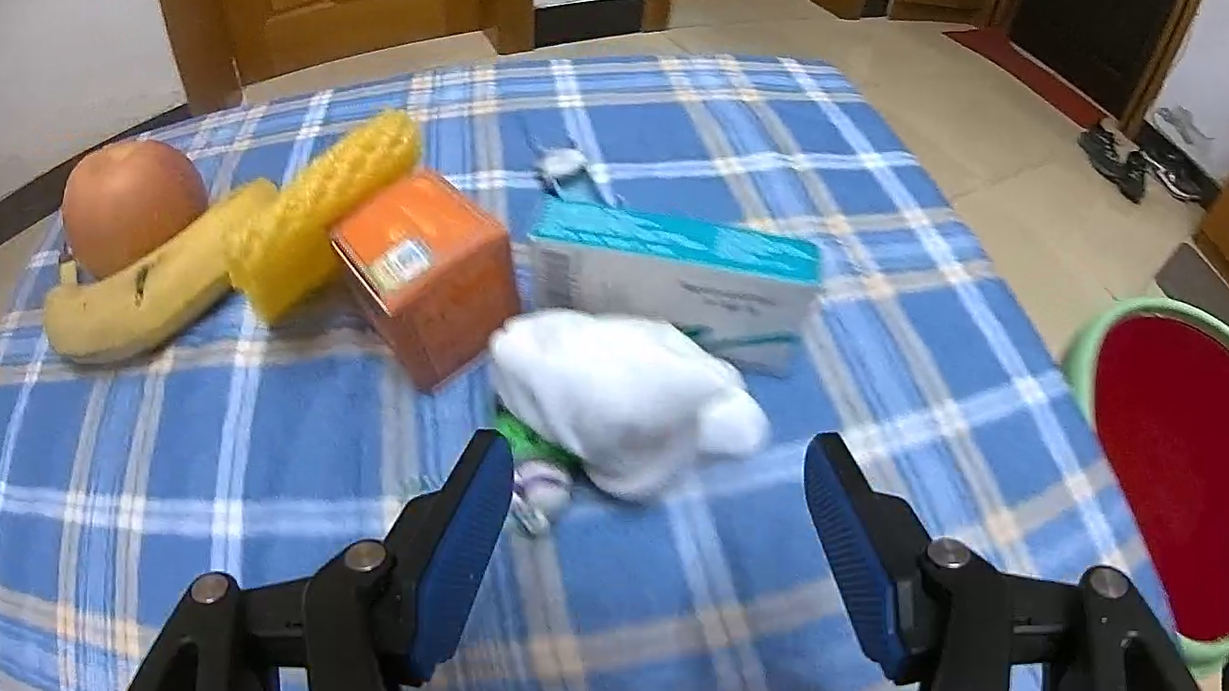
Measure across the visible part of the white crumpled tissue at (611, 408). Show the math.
True size ≈ 4.1 cm
Edges: (572, 455), (679, 330)
Size in the image = √((679 − 572)² + (455 − 330)²) = 165 px
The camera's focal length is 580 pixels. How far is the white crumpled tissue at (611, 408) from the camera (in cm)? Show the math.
Depth = focal length × true size / size in the image = 580 × 4.1 / 165 = 14.4 cm
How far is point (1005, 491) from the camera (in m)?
0.17
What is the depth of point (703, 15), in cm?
182.1
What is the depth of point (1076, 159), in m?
1.57
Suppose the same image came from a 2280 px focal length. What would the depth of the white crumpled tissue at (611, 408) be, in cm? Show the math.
Depth = focal length × true size / size in the image = 2280 × 4.1 / 165 = 56.7 cm
